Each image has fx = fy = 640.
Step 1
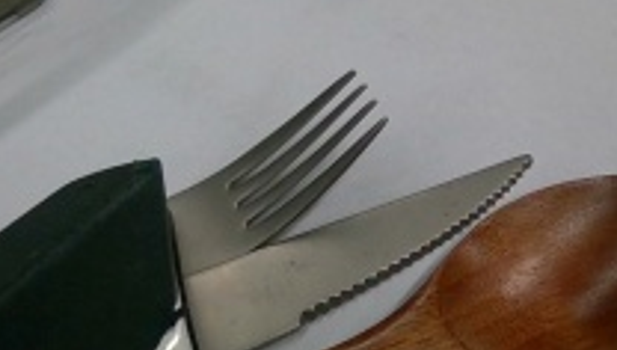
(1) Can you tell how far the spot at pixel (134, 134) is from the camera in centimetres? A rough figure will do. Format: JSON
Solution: {"value_cm": 17}
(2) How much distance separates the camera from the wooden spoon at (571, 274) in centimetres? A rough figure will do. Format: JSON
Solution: {"value_cm": 13}
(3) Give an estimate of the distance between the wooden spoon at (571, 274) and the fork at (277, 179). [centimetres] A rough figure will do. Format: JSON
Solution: {"value_cm": 7}
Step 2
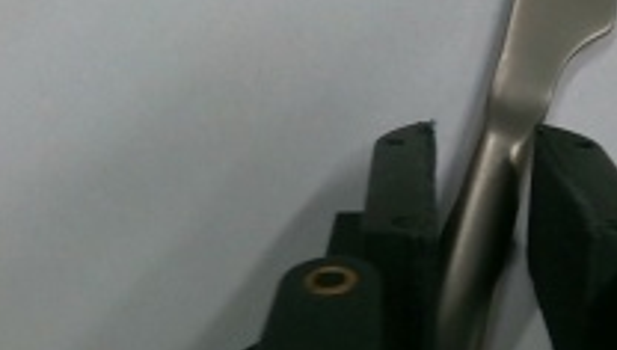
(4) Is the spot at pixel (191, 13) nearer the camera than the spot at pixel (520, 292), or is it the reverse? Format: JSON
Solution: {"value": "spot at pixel (520, 292)"}
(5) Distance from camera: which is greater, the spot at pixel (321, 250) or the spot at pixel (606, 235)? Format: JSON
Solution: {"value": "spot at pixel (321, 250)"}
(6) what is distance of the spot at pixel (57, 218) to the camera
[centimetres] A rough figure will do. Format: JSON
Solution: {"value_cm": 12}
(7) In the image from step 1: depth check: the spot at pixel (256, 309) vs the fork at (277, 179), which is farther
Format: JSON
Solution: {"value": "fork at (277, 179)"}
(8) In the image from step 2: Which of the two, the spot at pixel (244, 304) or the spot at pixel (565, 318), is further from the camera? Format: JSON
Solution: {"value": "spot at pixel (244, 304)"}
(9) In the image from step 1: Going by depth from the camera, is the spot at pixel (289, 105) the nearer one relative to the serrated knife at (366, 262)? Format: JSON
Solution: {"value": false}
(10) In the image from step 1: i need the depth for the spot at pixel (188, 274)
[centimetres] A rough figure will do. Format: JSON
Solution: {"value_cm": 14}
